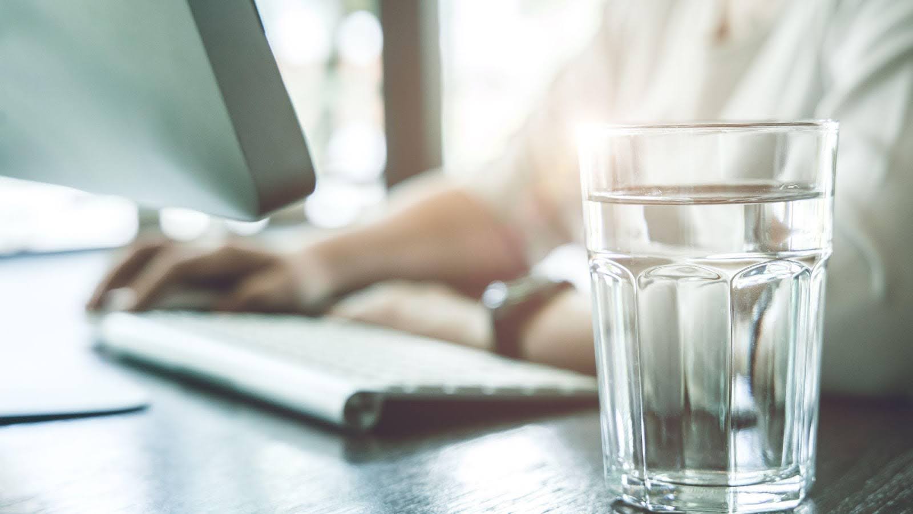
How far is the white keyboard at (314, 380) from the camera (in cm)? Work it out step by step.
Edge pixels: (101, 317), (595, 398)
Actual size ≈ 30.2 cm
Size in the image = √((595 - 101)² + (398 - 317)²) = 501 px
Focal length ≈ 870 px
Distance from the camera = focal length × actual size / size in the image = 870 × 30.2 / 501 = 52.4 cm
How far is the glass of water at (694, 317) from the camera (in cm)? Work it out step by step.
Edge pixels: (709, 124), (718, 513)
Actual size ≈ 14.5 cm
Size in the image = √((718 - 709)² + (513 - 124)²) = 389 px
Distance from the camera = focal length × actual size / size in the image = 870 × 14.5 / 389 = 32.4 cm
